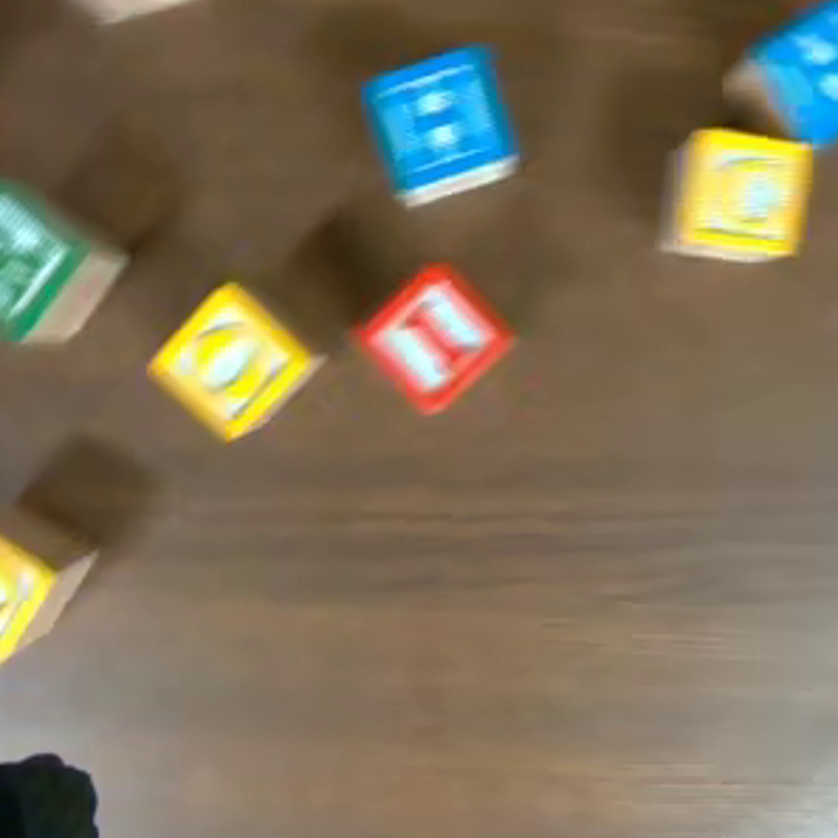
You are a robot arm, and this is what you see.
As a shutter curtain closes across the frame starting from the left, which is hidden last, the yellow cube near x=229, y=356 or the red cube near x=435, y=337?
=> the red cube
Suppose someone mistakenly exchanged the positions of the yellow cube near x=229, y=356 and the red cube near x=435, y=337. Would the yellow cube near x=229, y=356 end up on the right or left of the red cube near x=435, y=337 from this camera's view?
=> right
